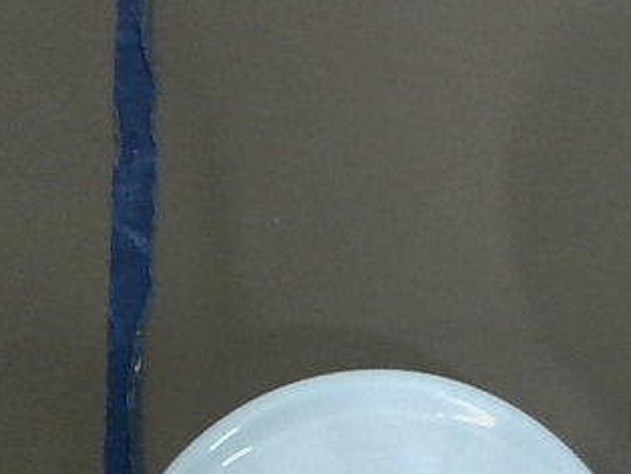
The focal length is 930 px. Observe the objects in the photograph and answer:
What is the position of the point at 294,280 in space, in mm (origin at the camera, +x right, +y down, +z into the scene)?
(-5, 9, 203)

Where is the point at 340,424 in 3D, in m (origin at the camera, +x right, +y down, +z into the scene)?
(0.005, 0.036, 0.182)

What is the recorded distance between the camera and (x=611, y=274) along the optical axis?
20.5 centimetres

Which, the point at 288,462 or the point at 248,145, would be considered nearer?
the point at 288,462

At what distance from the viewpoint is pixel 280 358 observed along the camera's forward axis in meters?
0.202

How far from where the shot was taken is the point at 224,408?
7.89 inches

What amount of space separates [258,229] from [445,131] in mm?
47

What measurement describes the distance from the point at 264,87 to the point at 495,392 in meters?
0.083

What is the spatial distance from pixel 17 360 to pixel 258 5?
93mm

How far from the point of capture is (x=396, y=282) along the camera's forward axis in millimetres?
203

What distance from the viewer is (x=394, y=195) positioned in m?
0.204

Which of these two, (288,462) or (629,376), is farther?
(629,376)

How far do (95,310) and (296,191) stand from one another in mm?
50

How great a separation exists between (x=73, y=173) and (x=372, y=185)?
0.065 metres

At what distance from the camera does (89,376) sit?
0.656 ft

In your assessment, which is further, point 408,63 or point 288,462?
point 408,63

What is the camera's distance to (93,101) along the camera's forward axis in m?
0.203

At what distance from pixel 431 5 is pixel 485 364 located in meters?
0.080

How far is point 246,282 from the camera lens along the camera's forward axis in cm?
20.2

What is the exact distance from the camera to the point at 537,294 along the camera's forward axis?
8.05 inches

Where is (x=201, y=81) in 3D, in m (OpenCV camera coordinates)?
(-0.025, -0.034, 0.204)
